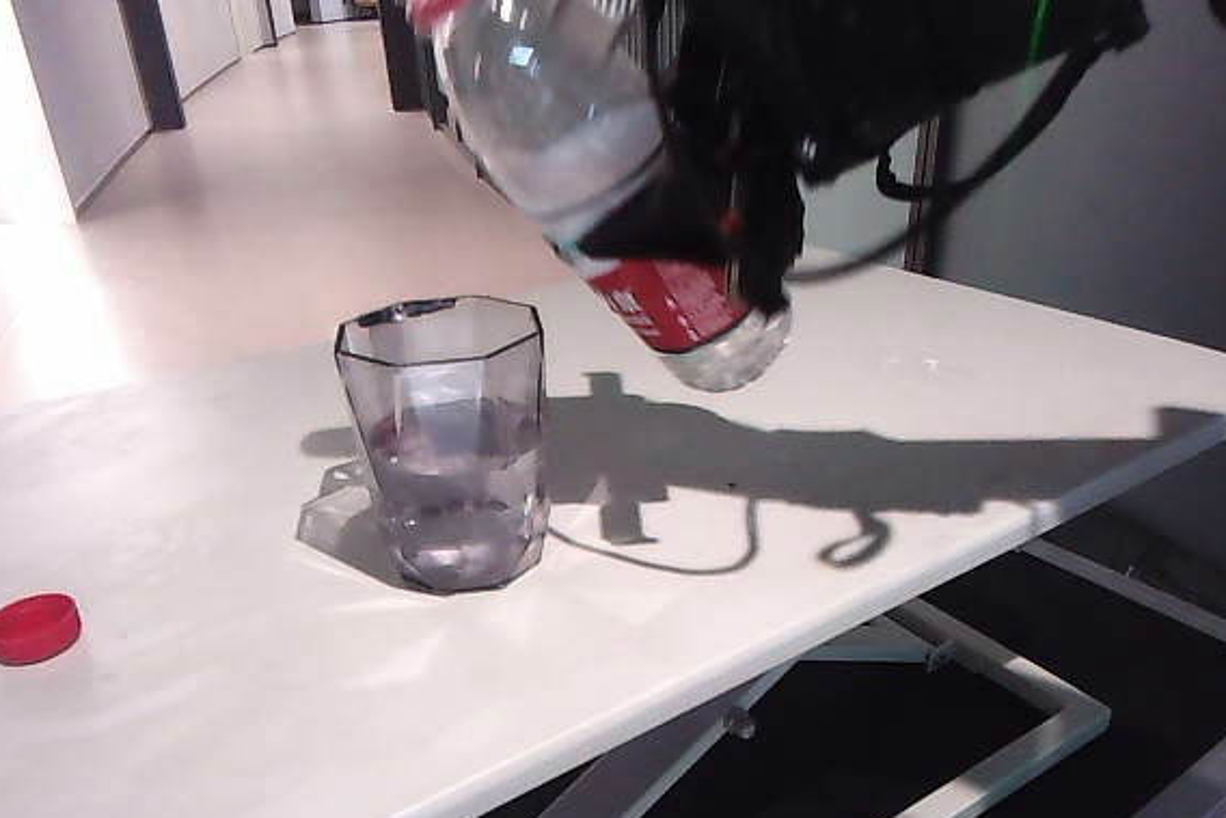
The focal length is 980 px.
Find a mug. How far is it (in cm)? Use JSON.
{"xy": [443, 441], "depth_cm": 37.0}
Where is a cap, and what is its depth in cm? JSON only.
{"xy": [31, 629], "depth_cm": 37.6}
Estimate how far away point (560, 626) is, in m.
0.38
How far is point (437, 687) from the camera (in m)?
0.35
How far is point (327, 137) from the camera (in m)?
4.96
